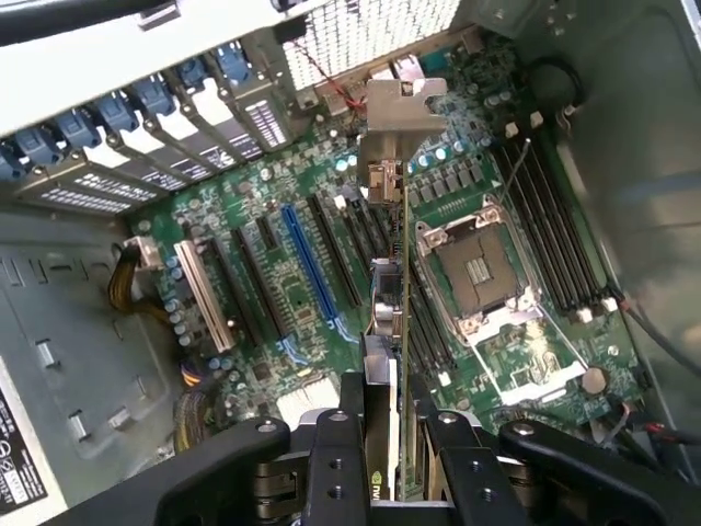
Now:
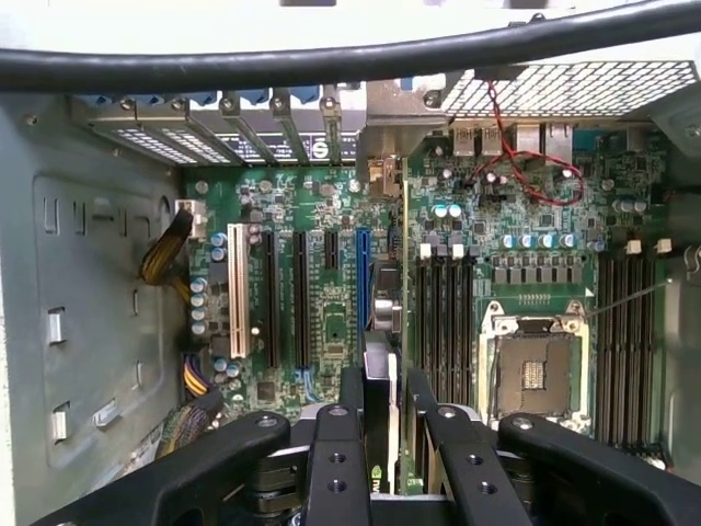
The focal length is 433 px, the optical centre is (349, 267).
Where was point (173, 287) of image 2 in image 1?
[150, 314]
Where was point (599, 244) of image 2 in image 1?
[485, 140]
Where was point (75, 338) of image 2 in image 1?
[68, 361]
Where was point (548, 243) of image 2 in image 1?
[442, 156]
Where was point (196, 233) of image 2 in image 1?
[151, 262]
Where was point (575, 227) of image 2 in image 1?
[461, 134]
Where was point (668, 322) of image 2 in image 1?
[573, 182]
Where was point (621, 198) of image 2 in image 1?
[488, 95]
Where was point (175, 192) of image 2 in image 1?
[124, 237]
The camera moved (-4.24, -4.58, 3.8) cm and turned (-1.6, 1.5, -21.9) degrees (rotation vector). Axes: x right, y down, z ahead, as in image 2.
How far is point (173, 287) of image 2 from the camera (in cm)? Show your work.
Same point in image 1: (150, 314)
Lens distortion: small
Corrected for the turn = (150, 314) rotated by (1.6, -1.5, 21.9) degrees = (135, 222)
Parallax in y = 222 - 287 = -65 px
Pixels from centre = 222 - 267 = -45 px
Depth = (focal length * move down - pixels from centre * move ahead) / parallax = (433 * (-4.58) - (-45) * 3.8) / (-65) = (-1983.14 - (-171)) / (-65) = -1812.14 / (-65) = 27.9 cm
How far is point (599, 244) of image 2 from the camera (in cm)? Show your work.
Same point in image 1: (485, 140)
Lens distortion: small
Corrected for the turn = (485, 140) rotated by (1.6, -1.5, 21.9) degrees = (513, 186)
Parallax in x = 513 - 599 = -86 px
Pixels from centre = 513 - 349 = 164 px
Depth = (focal length * move right - pixels from centre * move ahead) / parallax = (433 * (-4.24) - 164 * 3.8) / (-86) = (-1835.92 - 623.2) / (-86) = -2459.12 / (-86) = 28.6 cm
